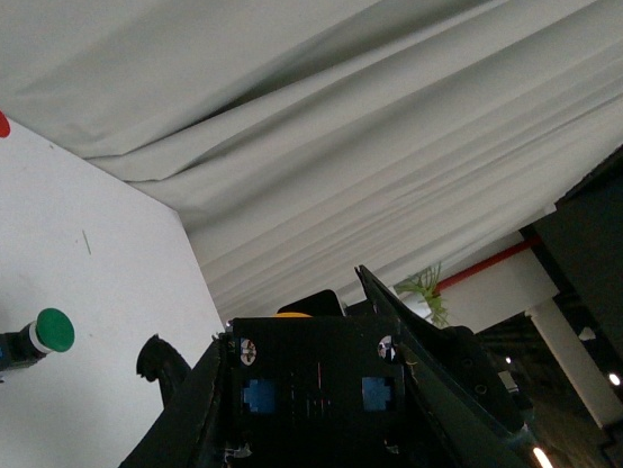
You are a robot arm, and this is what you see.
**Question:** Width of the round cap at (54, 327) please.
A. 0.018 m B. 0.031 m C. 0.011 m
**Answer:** B

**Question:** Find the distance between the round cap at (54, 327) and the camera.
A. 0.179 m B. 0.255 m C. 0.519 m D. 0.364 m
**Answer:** D

